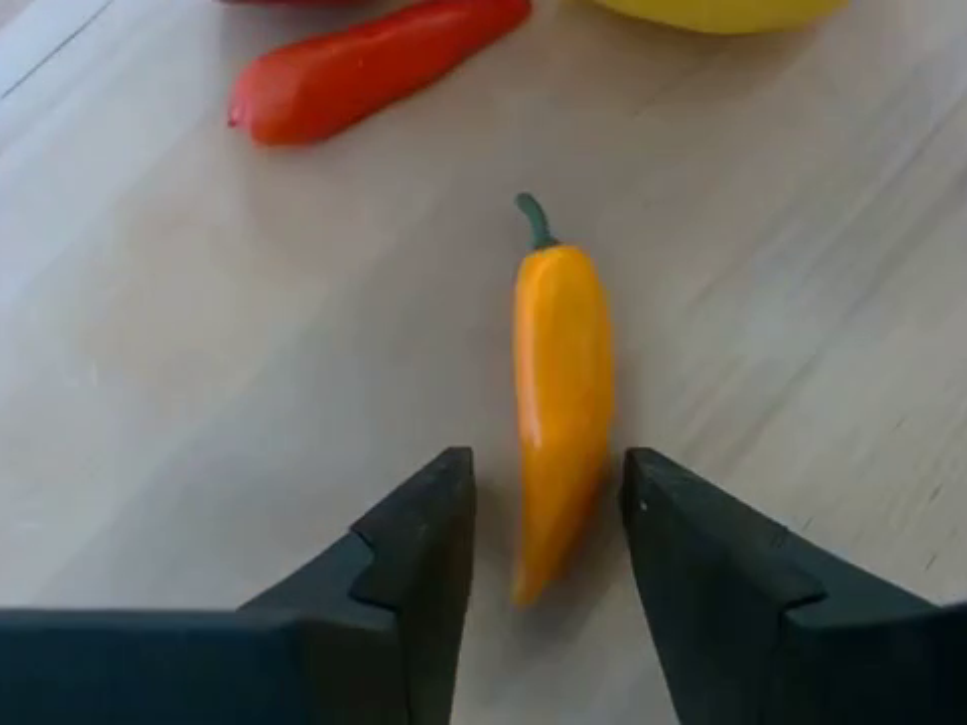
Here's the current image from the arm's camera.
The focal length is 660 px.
Move the jaws to point at the orange pepper at (563, 383): how far each way, in cm?

0.0 centimeters right, 1.8 centimeters up

To aim at the red pepper at (377, 69), where should the TCP go, across and up or down, in cm?

3.1 centimeters left, 6.6 centimeters up

Still short of the red pepper at (377, 69) after the jaws advance 6 centimeters straight ahead?

No

